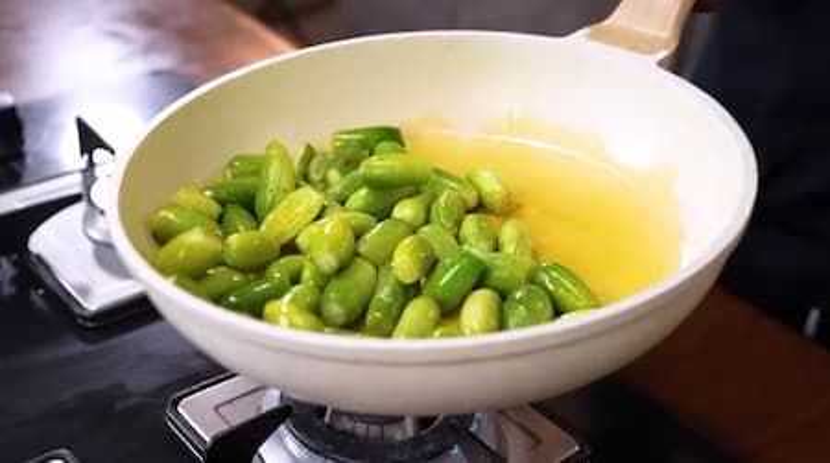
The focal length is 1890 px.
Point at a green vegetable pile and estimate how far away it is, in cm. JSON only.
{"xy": [360, 244], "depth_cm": 80.2}
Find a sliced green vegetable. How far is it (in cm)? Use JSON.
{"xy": [273, 179], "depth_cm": 83.6}
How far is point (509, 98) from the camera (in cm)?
89.7
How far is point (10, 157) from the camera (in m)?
1.080
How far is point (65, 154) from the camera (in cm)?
108.4
